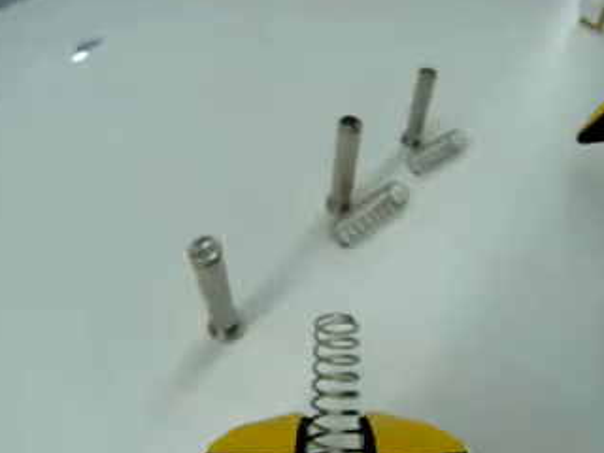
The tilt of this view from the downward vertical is 41 deg.
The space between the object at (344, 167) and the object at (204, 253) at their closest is 8.2 centimeters.
